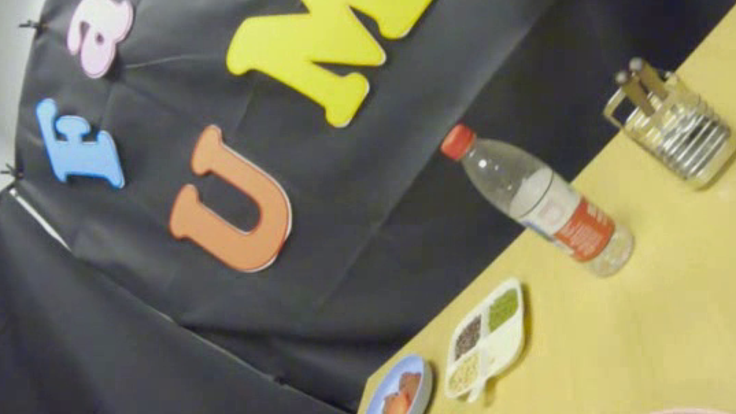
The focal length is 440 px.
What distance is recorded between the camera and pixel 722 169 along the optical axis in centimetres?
33.5

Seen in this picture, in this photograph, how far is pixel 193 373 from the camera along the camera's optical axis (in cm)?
99.4

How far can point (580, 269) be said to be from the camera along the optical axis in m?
0.49

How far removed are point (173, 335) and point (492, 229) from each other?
856 millimetres

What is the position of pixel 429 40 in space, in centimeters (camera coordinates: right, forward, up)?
(9.8, 72.4, 33.9)

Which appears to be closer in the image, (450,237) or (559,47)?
(559,47)

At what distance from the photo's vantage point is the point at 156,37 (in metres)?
0.83

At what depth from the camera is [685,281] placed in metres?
0.31

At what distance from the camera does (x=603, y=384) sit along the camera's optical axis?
32.3cm

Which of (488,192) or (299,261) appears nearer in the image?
(488,192)

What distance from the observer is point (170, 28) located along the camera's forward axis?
81.5 cm

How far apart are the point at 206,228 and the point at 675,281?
952mm

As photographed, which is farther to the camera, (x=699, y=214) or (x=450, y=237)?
(x=450, y=237)

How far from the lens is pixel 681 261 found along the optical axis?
33.0 cm

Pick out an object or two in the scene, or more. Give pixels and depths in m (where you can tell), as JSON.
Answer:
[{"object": "small divided dish", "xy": [485, 337], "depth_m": 0.556}, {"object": "blue plate", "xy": [395, 403], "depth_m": 0.656}, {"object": "water bottle", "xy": [540, 200]}, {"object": "clear ribbed holder", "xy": [676, 126]}]

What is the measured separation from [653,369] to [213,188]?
919mm

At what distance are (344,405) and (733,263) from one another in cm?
104.1

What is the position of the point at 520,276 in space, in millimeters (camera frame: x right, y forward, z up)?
(231, 639, -120)
